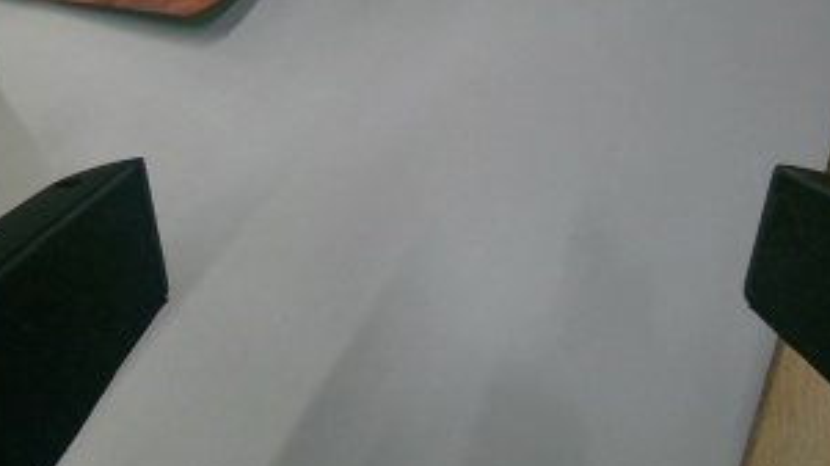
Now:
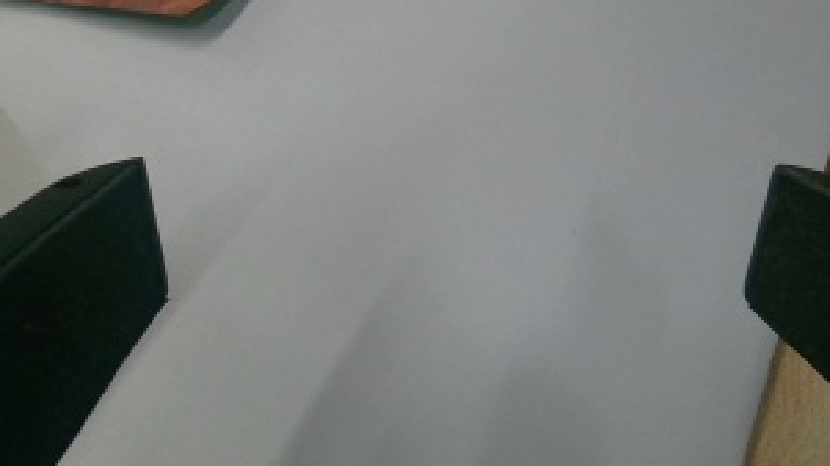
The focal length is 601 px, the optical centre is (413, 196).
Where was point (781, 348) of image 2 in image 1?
[779, 353]
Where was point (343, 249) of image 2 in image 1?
[344, 252]
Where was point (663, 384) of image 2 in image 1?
[659, 392]
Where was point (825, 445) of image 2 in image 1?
[819, 455]
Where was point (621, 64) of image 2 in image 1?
[622, 76]
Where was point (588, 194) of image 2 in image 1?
[588, 203]
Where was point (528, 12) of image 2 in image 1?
[531, 22]
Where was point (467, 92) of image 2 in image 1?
[470, 99]
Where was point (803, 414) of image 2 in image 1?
[797, 424]
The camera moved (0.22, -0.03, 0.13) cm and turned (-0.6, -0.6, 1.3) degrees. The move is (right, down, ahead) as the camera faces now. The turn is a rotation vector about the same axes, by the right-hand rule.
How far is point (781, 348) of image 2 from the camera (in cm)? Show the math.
In image 1: (779, 353)
Lens distortion: small
Without the rotation = (779, 353) rotated by (0.6, 0.6, -1.3) degrees = (790, 339)
Disparity in x = 790 - 781 = 9 px, too small to triangulate
Estimated depth ≈ 12.8 cm
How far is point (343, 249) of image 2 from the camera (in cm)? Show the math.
In image 1: (344, 252)
Lens distortion: small
Without the rotation = (344, 252) rotated by (0.6, 0.6, -1.3) degrees = (352, 247)
Disparity in x = 352 - 343 = 9 px, too small to triangulate
Estimated depth ≈ 15.5 cm
